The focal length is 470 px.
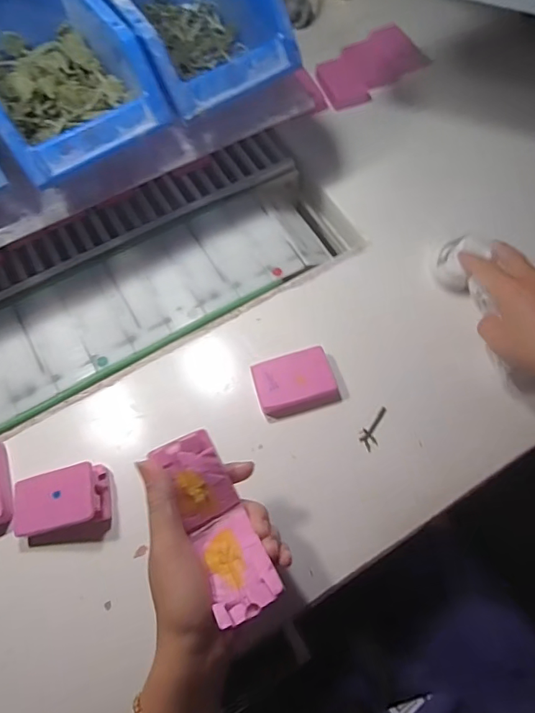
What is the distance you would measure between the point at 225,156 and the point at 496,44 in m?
0.37

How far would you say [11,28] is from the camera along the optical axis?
417 millimetres

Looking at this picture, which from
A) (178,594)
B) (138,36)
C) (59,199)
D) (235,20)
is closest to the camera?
(178,594)

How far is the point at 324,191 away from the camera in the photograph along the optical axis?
1.744 ft

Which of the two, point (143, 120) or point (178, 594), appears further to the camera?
point (143, 120)

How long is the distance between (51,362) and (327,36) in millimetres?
539

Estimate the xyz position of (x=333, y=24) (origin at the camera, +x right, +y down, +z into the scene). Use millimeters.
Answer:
(90, -447, 627)

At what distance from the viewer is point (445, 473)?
0.41m

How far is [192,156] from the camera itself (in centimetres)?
41.6

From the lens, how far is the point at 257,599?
11.87 inches

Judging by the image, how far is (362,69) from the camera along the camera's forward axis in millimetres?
584

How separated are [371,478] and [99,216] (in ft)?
1.28

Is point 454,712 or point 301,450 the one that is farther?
point 301,450

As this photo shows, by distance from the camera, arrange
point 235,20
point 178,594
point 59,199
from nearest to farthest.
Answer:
point 178,594, point 59,199, point 235,20

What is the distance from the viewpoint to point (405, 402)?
0.43m

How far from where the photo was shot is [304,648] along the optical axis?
408 mm

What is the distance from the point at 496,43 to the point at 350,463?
55.3 cm

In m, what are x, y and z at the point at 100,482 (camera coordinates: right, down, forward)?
(-0.138, 0.105, 0.398)

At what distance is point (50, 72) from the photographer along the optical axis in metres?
0.40

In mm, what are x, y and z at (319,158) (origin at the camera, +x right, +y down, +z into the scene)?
(62, -233, 552)

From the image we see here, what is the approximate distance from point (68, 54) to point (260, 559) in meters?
0.44

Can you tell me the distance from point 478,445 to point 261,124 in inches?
13.75
